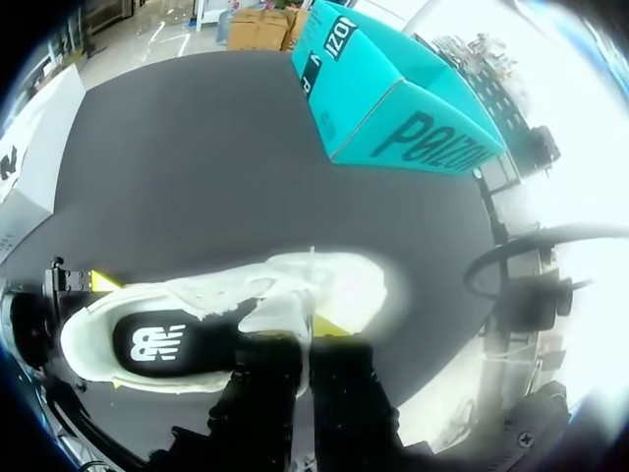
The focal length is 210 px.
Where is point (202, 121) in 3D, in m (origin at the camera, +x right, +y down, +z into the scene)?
(-0.141, -0.156, 0.222)

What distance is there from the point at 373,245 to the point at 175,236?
240 millimetres

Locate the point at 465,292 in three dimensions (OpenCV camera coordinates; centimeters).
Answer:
(32.1, 11.3, 32.3)

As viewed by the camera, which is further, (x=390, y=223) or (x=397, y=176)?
(x=397, y=176)

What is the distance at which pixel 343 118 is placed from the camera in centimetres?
21.3

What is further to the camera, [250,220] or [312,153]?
[312,153]

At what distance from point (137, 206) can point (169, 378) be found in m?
0.182

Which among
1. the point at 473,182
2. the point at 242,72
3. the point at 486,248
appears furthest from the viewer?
the point at 473,182

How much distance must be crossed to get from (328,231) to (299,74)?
29.2cm

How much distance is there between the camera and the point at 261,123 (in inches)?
9.85

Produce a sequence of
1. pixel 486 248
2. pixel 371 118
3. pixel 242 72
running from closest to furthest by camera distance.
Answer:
pixel 371 118 → pixel 242 72 → pixel 486 248

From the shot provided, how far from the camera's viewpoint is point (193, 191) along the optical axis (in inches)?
7.98

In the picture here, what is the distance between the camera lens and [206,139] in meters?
0.220

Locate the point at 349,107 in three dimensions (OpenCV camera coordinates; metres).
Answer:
(0.047, -0.146, 0.198)

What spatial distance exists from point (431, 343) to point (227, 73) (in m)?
0.574

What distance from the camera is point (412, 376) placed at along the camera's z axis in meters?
0.244

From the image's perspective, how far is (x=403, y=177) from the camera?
0.317m

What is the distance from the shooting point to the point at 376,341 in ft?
0.775

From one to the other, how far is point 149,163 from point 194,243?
0.403 feet

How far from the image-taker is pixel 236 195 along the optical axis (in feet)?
0.718

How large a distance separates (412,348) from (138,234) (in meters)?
0.393

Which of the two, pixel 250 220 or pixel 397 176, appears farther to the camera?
pixel 397 176

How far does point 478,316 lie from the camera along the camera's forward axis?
33.4cm
